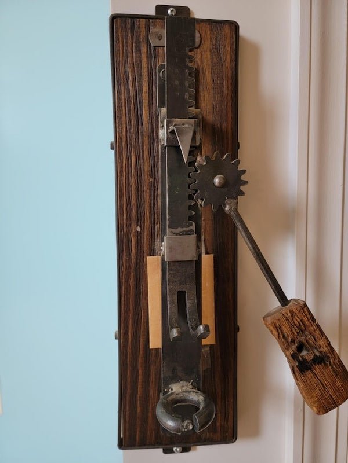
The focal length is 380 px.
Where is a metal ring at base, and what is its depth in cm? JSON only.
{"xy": [185, 398], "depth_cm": 42.3}
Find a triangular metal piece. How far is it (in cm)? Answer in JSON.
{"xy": [184, 139], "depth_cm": 39.1}
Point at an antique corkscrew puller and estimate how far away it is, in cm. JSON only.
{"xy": [179, 238], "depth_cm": 41.0}
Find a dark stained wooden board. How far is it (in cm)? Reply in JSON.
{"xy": [148, 223], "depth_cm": 44.2}
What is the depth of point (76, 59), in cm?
48.0
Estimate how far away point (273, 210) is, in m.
0.469
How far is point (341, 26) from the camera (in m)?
0.442
